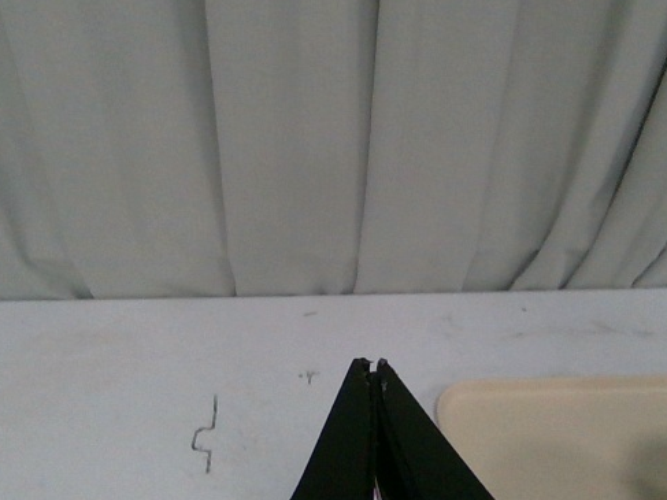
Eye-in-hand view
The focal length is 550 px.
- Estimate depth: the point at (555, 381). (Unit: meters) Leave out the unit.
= 0.449
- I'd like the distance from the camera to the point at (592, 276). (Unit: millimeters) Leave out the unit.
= 554
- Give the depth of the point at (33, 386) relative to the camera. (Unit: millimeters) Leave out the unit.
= 442
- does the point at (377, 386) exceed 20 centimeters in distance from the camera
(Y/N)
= N.
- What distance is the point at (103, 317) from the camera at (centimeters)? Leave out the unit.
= 51.7
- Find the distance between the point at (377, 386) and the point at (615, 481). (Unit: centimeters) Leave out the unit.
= 37.1
